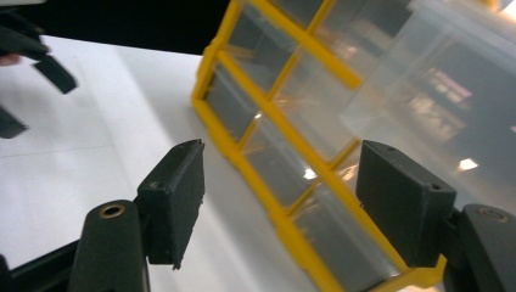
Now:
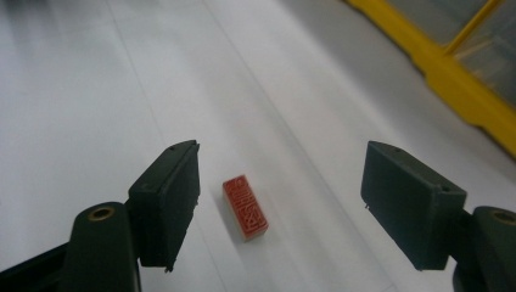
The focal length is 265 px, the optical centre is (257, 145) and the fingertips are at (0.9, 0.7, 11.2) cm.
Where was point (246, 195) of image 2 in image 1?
out of view
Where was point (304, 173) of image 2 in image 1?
out of view
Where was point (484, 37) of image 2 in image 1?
[309, 204]
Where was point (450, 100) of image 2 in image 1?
[289, 248]
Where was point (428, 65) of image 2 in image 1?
[276, 220]
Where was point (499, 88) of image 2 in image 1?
[316, 242]
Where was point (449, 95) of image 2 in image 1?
[288, 244]
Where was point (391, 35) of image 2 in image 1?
[255, 192]
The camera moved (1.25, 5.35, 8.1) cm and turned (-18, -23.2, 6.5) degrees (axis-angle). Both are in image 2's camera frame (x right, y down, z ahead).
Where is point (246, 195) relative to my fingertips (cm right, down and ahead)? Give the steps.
Same point in image 1: out of view, so can't triangulate
Estimated depth ~ 15.9 cm
Right of the camera = (x - centre x) * depth / focal length = (246 - 257) * 15.9 / 265 = -0.7 cm
Down from the camera = (y - centre y) * depth / focal length = (195 - 145) * 15.9 / 265 = 3.0 cm
Offset = (right, down, depth) - fingertips = (-0.7, 3.0, 15.9) - (0.9, 0.7, 11.2) = (-1.6, 2.3, 4.7) cm
Between the fingers? no
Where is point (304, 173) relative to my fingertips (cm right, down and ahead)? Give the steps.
Same point in image 1: out of view, so can't triangulate
Estimated depth ~ 19.7 cm
Right of the camera = (x - centre x) * depth / focal length = (304 - 257) * 19.7 / 265 = 3.5 cm
Down from the camera = (y - centre y) * depth / focal length = (173 - 145) * 19.7 / 265 = 2.1 cm
Offset = (right, down, depth) - fingertips = (3.5, 2.1, 19.7) - (0.9, 0.7, 11.2) = (2.6, 1.4, 8.5) cm
Between the fingers? no
